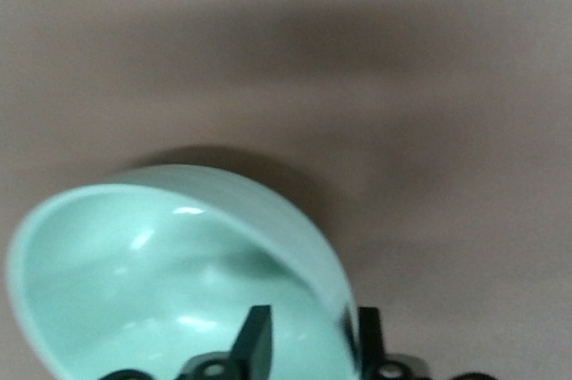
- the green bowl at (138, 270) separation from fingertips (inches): 3.1
